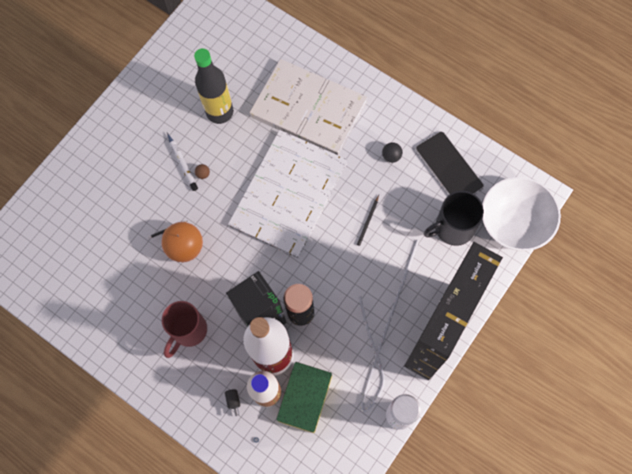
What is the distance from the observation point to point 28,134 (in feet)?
8.67

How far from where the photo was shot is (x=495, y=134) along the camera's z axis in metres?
2.60

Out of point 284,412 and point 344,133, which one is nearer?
point 284,412

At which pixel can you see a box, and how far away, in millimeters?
(255, 300), 1363 millimeters

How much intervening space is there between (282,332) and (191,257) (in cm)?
30.6

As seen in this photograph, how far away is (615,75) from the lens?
265.4 centimetres

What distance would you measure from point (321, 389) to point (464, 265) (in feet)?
1.27

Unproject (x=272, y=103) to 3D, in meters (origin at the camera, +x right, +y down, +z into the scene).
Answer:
(-0.091, -0.280, 1.666)

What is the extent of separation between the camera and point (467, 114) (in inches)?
103.33

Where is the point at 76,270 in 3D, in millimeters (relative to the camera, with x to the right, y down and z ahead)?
(-482, 67, 1591)

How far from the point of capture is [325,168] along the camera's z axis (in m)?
1.63

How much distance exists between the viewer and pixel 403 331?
5.046ft

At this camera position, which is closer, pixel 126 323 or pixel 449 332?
pixel 449 332

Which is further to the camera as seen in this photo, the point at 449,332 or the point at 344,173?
the point at 344,173

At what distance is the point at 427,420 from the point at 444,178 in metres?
0.97

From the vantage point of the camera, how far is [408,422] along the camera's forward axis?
4.450ft

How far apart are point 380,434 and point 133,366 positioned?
1.608 feet

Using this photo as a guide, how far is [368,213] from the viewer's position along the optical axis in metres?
1.61
